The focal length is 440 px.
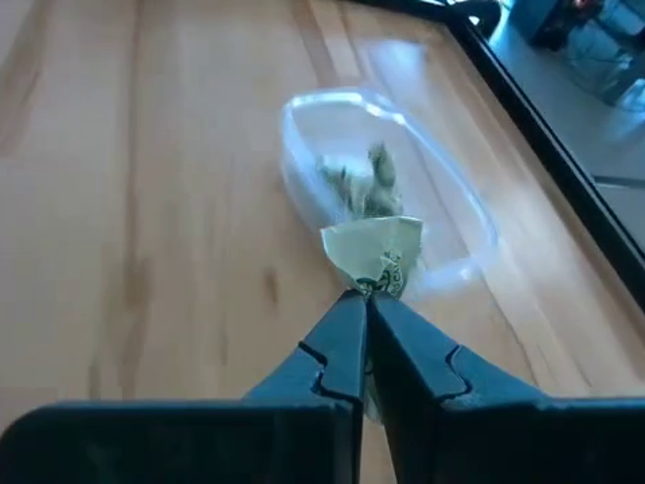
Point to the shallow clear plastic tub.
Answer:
(446, 202)

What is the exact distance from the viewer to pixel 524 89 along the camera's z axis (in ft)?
1.472

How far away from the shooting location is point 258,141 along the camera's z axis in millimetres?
303

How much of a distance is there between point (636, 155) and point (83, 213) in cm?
293.4

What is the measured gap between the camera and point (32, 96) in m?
0.267

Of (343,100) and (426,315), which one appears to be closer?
(426,315)

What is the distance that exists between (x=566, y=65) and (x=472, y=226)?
10.860 feet

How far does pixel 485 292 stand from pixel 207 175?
192 mm

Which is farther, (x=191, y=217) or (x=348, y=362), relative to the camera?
(x=191, y=217)

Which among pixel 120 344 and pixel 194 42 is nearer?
pixel 120 344

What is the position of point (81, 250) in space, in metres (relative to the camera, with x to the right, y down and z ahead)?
(-0.118, 0.004, 0.216)

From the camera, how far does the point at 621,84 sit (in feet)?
9.169

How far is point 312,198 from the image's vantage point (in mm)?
248

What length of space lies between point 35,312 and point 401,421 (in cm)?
18.0

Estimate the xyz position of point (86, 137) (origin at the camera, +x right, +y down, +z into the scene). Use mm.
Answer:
(-139, -62, 260)

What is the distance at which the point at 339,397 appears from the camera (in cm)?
5.9

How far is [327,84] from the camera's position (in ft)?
1.226

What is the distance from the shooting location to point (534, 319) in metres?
0.278
